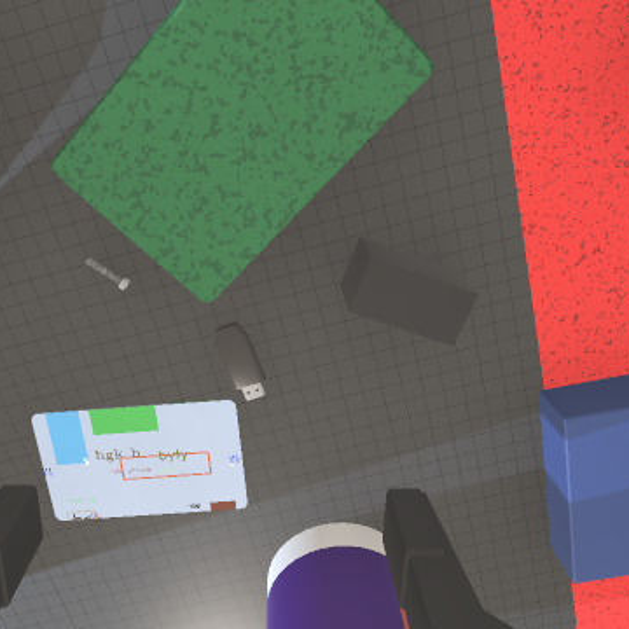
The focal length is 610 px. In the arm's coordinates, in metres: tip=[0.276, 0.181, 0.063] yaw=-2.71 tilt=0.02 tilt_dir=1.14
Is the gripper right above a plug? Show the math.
Plug: pixel (240, 360)
Where the gripper would land: (238, 350)
Gap right in the image ≈ 0.001 m
Gap up in the image ≈ -0.005 m
Image right, in the arm's axes = (cos(yaw), sin(yaw)) = (cos(-2.71), sin(-2.71)) = (-0.908, -0.418)
Image up, in the arm's axes = (-sin(yaw), cos(yaw)) = (0.418, -0.908)
Move = gap right * image right + gap up * image up = 0.001 * (-0.908, -0.418) + (-0.005) * (0.418, -0.908) = (-0.003, 0.004) m
Target = tip + move = (0.276, 0.181) + (-0.003, 0.004) = (0.273, 0.185) m
Distance to move = sqrt((-0.003)^2 + 0.004^2) = 0.005 m
Lined up (within 0.02 m)? 0.005 < 0.02, so yes
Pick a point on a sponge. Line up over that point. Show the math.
Sponge: pixel (236, 124)
Where the gripper would land: (238, 350)
Gap right in the image ≈ 0.001 m
Gap up in the image ≈ 0.085 m
Image right, in the arm's axes = (cos(yaw), sin(yaw)) = (cos(-2.71), sin(-2.71)) = (-0.908, -0.418)
Image up, in the arm's axes = (-sin(yaw), cos(yaw)) = (0.418, -0.908)
Move = gap right * image right + gap up * image up = 0.001 * (-0.908, -0.418) + 0.085 * (0.418, -0.908) = (0.035, -0.078) m
Target = tip + move = (0.276, 0.181) + (0.035, -0.078) = (0.311, 0.103) m
Distance to move = sqrt(0.035^2 + (-0.078)^2) = 0.085 m
Lined up to begin with (within 0.02 m)? 0.085 >= 0.02, so no
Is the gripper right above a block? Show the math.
Block: pixel (607, 476)
Where the gripper would land: (238, 350)
Gap right in the image ≈ 0.144 m
Gap up in the image ≈ -0.042 m
Image right, in the arm's axes = (cos(yaw), sin(yaw)) = (cos(-2.71), sin(-2.71)) = (-0.908, -0.418)
Image up, in the arm's axes = (-sin(yaw), cos(yaw)) = (0.418, -0.908)
Move = gap right * image right + gap up * image up = 0.144 * (-0.908, -0.418) + (-0.042) * (0.418, -0.908) = (-0.148, -0.022) m
Target = tip + move = (0.276, 0.181) + (-0.148, -0.022) = (0.128, 0.159) m
Distance to move = sqrt((-0.148)^2 + (-0.022)^2) = 0.150 m
Lined up (within 0.02 m)? 0.150 >= 0.02, so no
